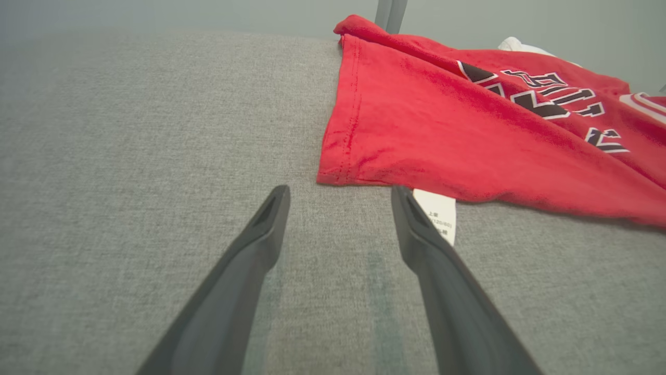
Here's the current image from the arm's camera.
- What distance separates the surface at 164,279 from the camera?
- 0.113 m.
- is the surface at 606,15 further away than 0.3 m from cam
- Yep.
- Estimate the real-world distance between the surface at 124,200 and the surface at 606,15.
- 1.043 m.
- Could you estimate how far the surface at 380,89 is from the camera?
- 0.221 m.
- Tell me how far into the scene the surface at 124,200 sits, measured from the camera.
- 0.134 m.
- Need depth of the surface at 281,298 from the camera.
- 0.114 m.
